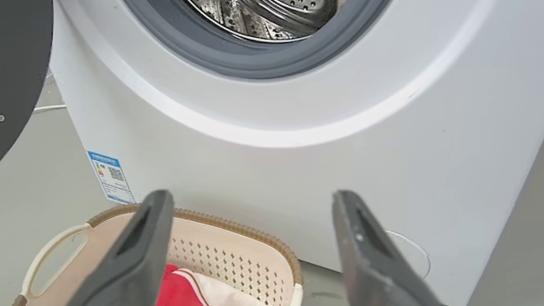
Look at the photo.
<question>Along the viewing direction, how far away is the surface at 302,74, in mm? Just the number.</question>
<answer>445</answer>
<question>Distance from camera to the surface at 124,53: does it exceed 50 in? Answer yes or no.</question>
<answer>no</answer>
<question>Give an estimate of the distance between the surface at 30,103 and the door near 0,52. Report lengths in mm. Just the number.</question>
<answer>71</answer>
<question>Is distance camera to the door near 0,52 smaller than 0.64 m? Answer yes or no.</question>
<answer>yes</answer>
